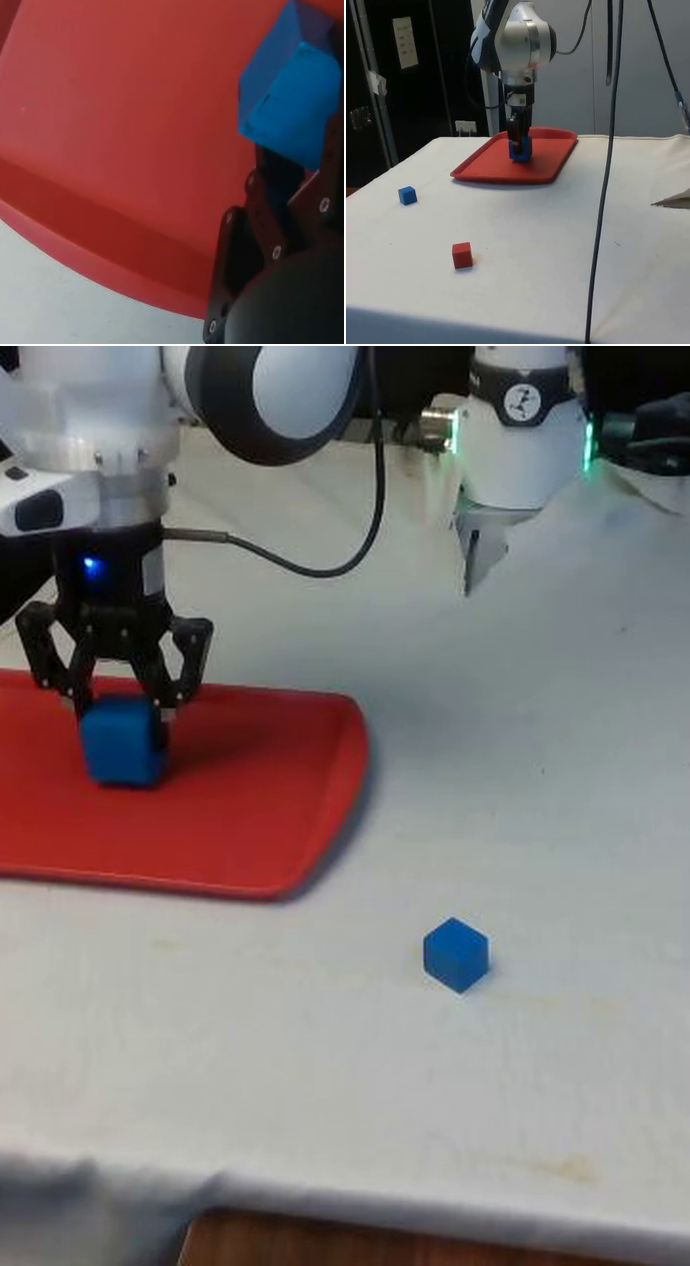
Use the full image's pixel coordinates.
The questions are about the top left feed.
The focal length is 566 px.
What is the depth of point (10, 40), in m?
0.284
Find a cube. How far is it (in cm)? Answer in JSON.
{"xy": [294, 96], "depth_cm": 23.1}
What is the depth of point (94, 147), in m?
0.319
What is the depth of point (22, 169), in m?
0.330
